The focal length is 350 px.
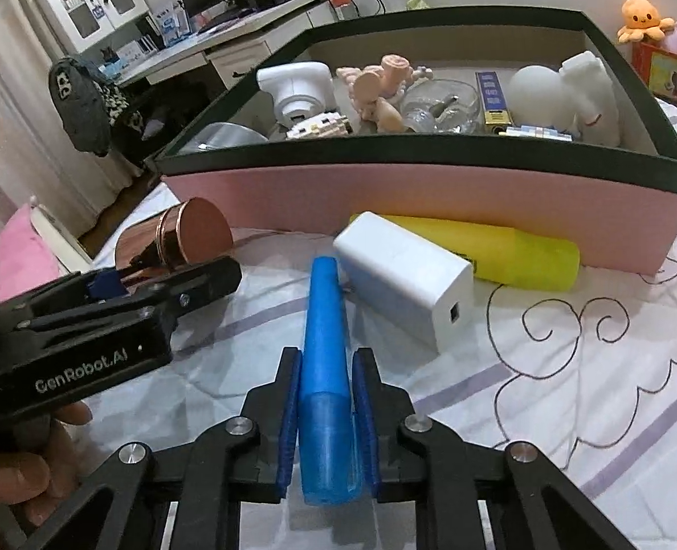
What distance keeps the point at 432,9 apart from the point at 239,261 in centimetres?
27.6

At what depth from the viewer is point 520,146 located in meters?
0.101

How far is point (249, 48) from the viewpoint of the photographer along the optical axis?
946 mm

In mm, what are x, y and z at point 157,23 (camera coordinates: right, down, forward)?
(-1164, -1645, 1630)

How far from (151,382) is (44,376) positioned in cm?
9.1

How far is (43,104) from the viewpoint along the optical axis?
1.457 metres

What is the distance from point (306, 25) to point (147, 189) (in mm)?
1474

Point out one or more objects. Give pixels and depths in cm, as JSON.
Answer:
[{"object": "blue plastic marker", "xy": [327, 354], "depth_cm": 10.7}]

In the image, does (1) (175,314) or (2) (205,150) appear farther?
(2) (205,150)

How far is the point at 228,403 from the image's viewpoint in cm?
14.1

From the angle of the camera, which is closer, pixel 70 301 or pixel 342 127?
pixel 70 301

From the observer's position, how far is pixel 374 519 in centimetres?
9.7

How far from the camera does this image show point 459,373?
12.1 cm

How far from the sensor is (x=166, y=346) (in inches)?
4.03

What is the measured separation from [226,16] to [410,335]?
1704 mm

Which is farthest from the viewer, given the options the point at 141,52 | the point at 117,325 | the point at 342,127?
the point at 141,52

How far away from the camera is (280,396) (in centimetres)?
8.7

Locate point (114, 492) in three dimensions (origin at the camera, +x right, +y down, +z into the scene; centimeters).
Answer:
(-4.2, 4.2, 4.8)
